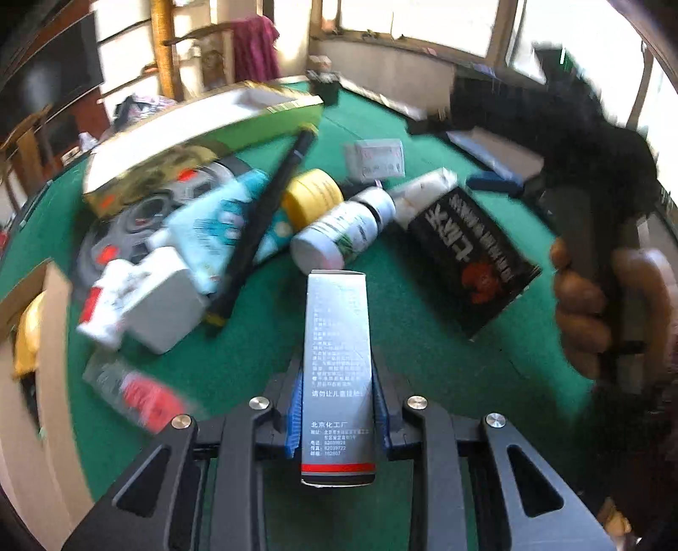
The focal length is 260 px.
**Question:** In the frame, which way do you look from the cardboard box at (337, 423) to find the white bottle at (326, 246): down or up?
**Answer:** Up

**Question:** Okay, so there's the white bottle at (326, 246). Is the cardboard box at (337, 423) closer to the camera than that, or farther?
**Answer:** Closer

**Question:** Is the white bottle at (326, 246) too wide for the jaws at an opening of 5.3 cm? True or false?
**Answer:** False

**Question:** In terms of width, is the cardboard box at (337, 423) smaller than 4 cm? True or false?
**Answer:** True

